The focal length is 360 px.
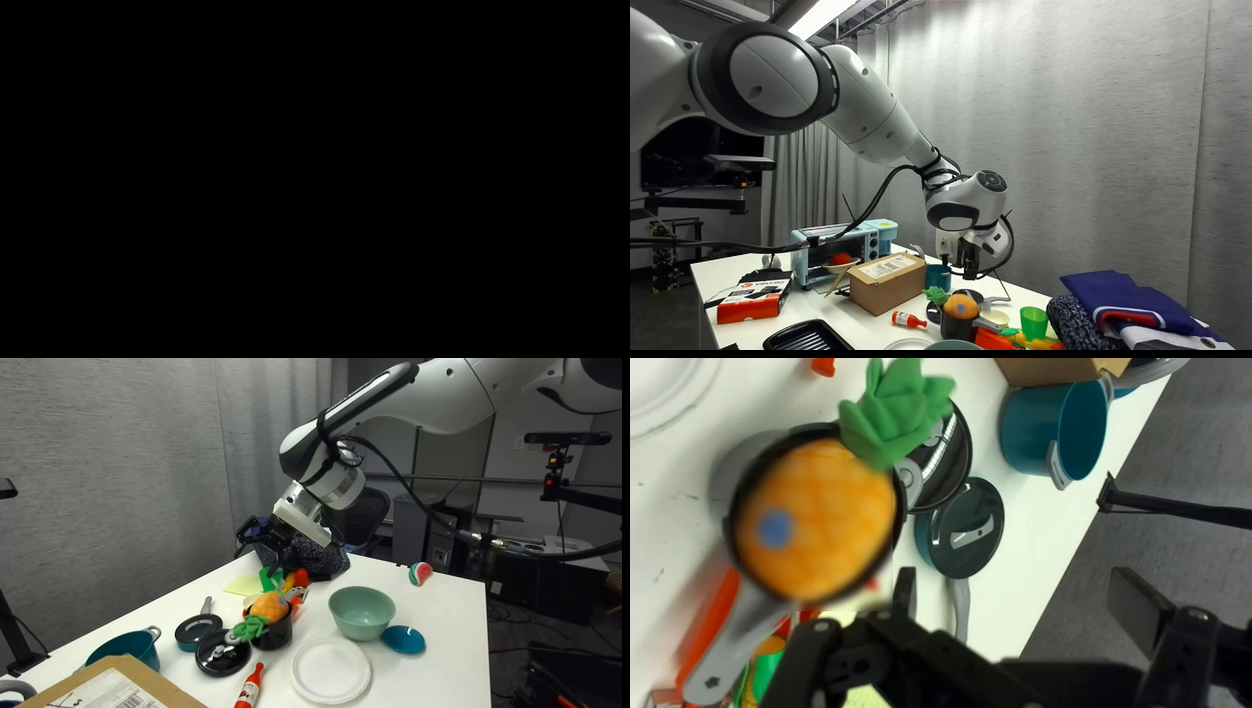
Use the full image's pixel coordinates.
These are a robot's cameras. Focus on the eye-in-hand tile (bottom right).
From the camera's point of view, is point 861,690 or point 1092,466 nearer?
point 861,690

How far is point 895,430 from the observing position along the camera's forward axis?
0.667 feet

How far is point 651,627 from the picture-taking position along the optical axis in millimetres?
241

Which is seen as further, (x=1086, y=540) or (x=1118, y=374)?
(x=1086, y=540)

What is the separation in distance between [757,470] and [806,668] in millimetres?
138

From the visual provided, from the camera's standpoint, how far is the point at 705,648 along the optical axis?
242 mm

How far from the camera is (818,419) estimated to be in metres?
0.284

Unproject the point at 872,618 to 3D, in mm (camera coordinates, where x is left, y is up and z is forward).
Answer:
(22, -27, 114)

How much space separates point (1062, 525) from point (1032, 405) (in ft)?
0.777

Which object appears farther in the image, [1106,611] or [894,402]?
[1106,611]

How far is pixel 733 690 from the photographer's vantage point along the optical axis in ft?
0.858

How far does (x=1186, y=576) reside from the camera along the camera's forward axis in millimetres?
725

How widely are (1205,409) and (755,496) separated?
105.2 cm

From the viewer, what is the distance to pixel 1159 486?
0.868 m

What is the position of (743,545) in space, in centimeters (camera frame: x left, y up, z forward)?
(10.7, -0.6, 19.2)

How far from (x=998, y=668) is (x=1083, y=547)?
837 mm

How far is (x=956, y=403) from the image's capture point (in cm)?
37.4
